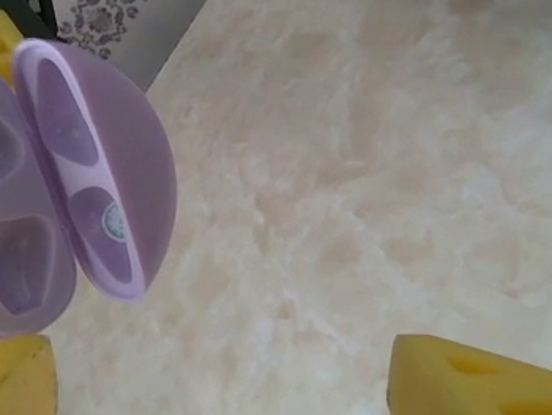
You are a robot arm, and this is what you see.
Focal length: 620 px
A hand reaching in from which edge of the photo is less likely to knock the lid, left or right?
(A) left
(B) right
B
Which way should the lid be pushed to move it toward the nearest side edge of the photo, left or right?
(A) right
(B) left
B
